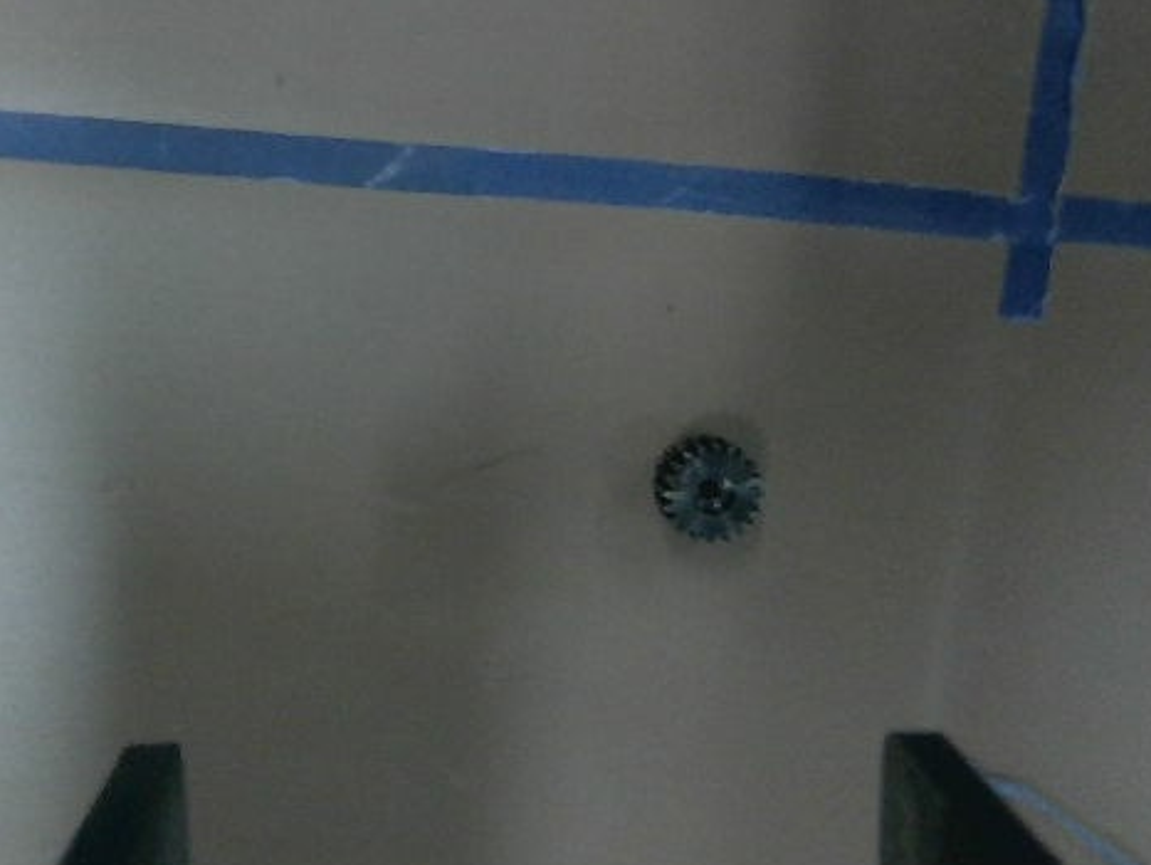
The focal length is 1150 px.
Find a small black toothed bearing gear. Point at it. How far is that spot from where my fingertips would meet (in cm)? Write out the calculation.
Where the fingertips would meet: at (525, 764), depth ≈ 16.0 cm
Small black toothed bearing gear: at (707, 478), depth ≈ 24.7 cm
Ahead = object depth − fingertip depth = 24.7 − 16.0 = 8.7 cm
Right of the fingertips ≈ 4.6 cm
Down from the fingertips ≈ -3.1 cm
Distance = √(ahead² + right² + down²) = √(8.7² + 4.6² + (-3.1)²) = 10.3 cm
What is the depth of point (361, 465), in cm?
25.0
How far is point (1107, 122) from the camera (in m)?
0.245
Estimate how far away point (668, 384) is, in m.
0.249
